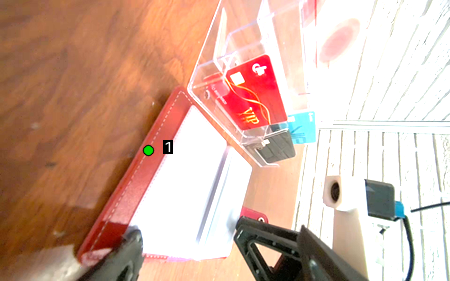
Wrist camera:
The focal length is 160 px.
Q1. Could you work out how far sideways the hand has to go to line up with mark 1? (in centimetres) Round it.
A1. 4 centimetres to the left

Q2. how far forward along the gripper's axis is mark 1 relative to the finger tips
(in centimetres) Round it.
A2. ~2 centimetres

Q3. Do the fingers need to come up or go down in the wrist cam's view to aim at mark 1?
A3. up

